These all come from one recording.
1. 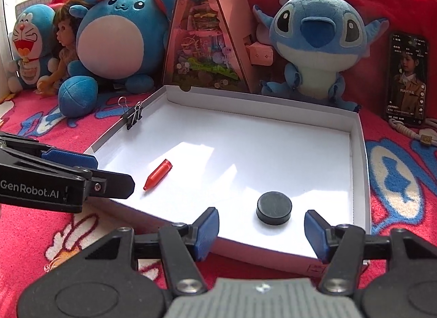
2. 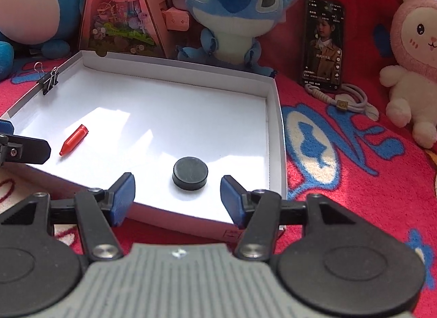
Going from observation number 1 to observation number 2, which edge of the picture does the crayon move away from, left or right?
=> Right
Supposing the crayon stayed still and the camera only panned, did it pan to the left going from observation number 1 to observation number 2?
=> No
